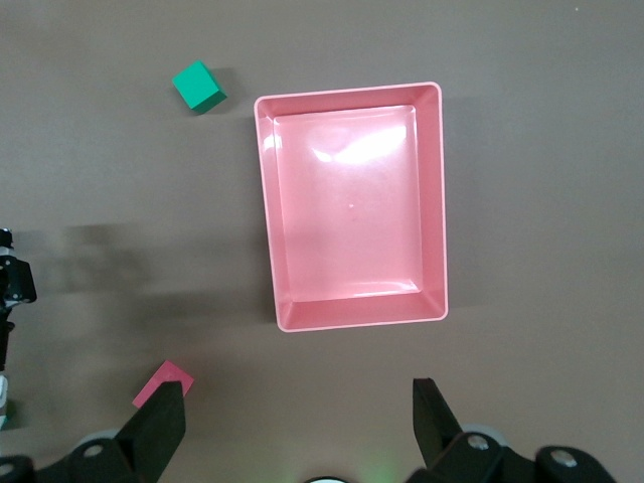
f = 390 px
tool tip to the tray near (433, 200) along axis ... 15.8 inches
the tray near (433, 200) lateral displacement relative to the gripper ... 6.7 inches right
required vertical TCP shift to the tray near (433, 200), wrist frame ... 2.9 inches up
